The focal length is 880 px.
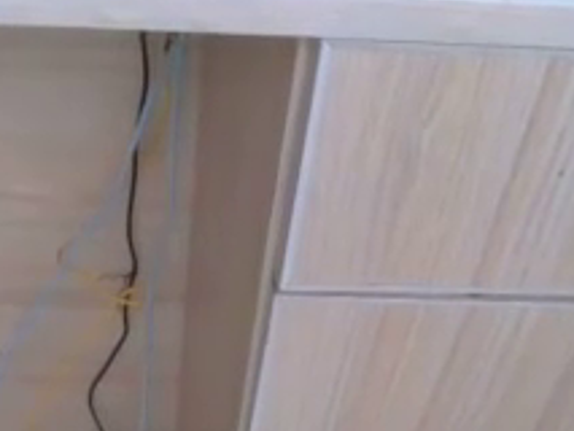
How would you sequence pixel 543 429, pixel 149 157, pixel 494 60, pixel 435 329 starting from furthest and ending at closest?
1. pixel 149 157
2. pixel 543 429
3. pixel 435 329
4. pixel 494 60

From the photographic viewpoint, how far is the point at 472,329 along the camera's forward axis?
18.43 inches

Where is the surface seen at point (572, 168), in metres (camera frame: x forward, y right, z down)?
(0.407, 0.123, -0.019)

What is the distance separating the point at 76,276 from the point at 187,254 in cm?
13.7

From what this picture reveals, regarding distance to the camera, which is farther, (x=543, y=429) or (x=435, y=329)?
(x=543, y=429)

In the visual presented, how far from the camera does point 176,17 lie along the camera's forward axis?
0.337m

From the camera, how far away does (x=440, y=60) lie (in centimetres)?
36.5

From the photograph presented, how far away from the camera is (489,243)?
0.430 meters

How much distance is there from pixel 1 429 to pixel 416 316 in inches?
37.29

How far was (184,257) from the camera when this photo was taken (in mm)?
1058

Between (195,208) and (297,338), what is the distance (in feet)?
1.674

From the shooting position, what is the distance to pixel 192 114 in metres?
0.930

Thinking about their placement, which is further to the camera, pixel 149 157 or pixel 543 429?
pixel 149 157

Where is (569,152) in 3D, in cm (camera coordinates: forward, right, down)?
(40.1, 11.9, -2.5)

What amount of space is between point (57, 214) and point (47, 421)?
377 mm

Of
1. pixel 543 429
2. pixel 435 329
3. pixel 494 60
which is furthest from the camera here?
pixel 543 429

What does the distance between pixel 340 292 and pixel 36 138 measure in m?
0.589

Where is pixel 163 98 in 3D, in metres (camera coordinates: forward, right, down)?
(0.921, -0.125, -0.114)

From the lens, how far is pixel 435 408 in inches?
19.97

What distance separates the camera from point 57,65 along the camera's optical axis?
0.893 metres

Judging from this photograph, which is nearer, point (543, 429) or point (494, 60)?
point (494, 60)

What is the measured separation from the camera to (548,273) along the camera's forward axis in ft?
1.467

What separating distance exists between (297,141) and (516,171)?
0.317 ft
